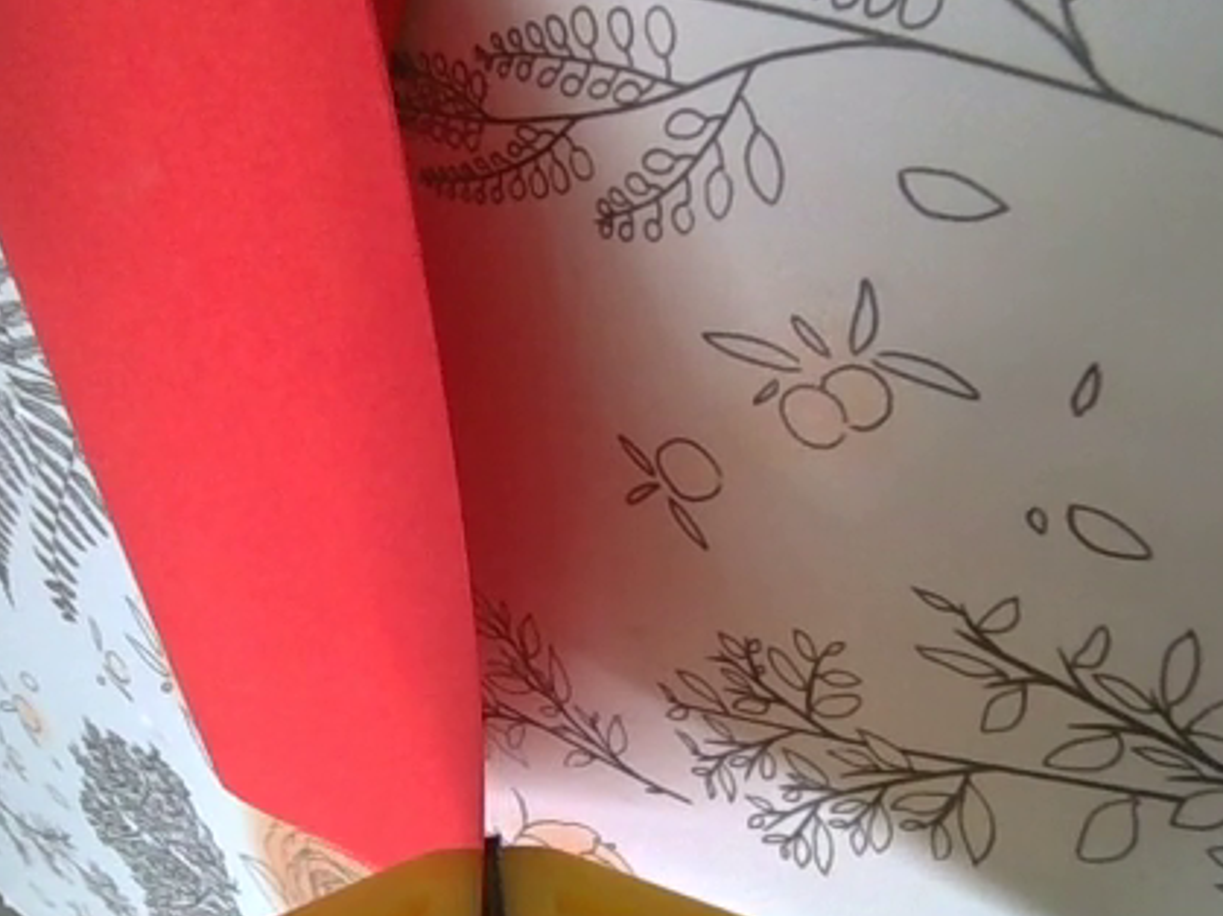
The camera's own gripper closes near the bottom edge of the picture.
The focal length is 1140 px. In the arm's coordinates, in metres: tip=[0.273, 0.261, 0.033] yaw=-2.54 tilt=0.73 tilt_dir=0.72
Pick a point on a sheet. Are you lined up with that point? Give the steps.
Sheet: at (240, 348)
Going straight down, the gripper lands at: (655, 741)
Gap right in the image ~ -0.047 m
Gap up in the image ~ 0.031 m
Image right, in the arm's axes = (cos(yaw), sin(yaw)) = (cos(-2.54), sin(-2.54)) = (-0.824, -0.566)
Image up, in the arm's axes = (-sin(yaw), cos(yaw)) = (0.566, -0.824)
Move = gap right * image right + gap up * image up = -0.047 * (-0.824, -0.566) + 0.031 * (0.566, -0.824) = (0.056, 0.001) m
Goal = tip + move = (0.273, 0.261) + (0.056, 0.001) = (0.329, 0.262) m
Distance to move = sqrt(0.056**2 + 0.001**2) = 0.056 m
Lined up (within 0.02 m)? 0.056 >= 0.02, so no
